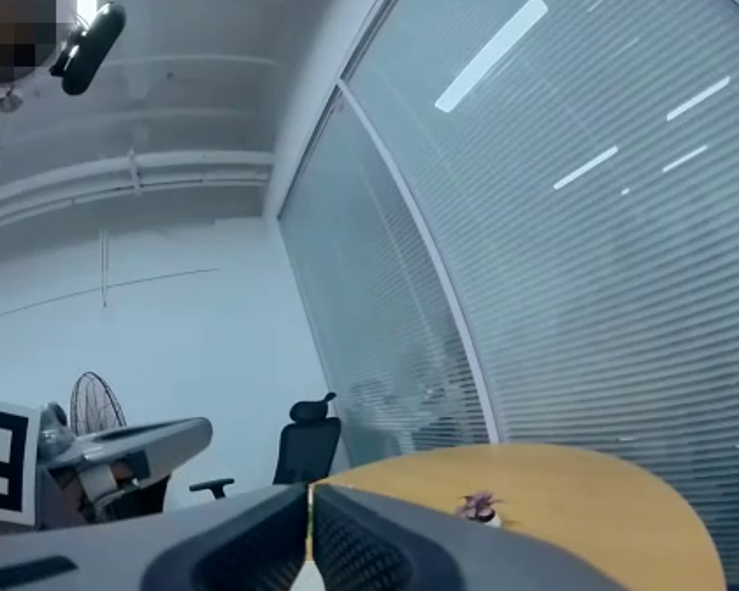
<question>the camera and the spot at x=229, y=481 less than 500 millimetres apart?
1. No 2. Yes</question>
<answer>1</answer>
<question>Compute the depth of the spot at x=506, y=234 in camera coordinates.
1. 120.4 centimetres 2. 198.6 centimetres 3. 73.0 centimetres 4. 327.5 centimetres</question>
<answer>3</answer>
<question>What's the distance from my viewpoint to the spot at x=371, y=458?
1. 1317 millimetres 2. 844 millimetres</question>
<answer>1</answer>
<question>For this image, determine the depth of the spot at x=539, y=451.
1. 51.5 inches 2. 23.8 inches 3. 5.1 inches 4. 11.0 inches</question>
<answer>2</answer>
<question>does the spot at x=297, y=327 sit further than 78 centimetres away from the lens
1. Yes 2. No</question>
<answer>1</answer>
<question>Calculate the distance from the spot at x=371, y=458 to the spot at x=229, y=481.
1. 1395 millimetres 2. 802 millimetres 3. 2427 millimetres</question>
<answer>2</answer>
